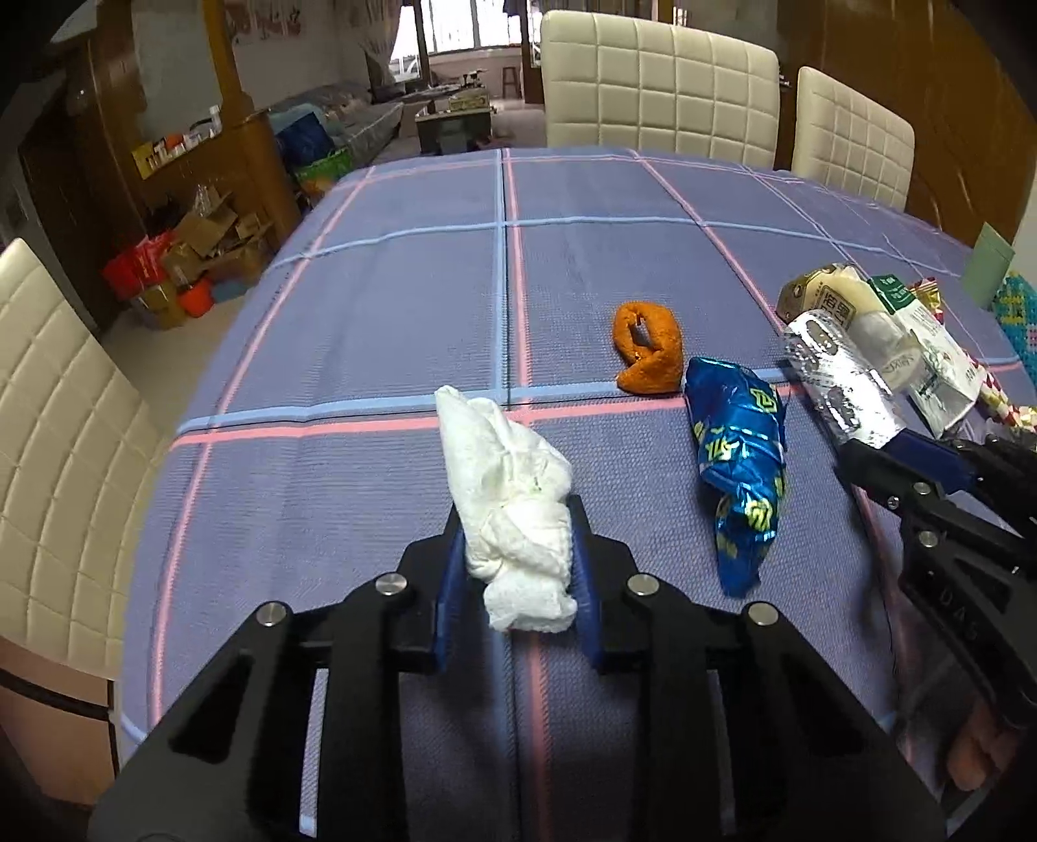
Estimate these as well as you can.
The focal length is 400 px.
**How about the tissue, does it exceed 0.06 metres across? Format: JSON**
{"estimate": false}

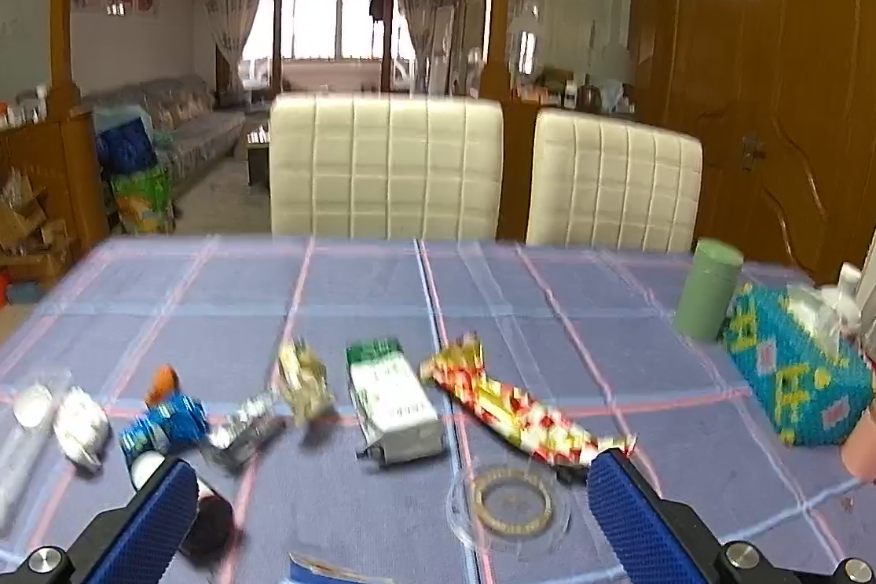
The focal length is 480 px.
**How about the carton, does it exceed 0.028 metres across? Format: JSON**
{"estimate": true}

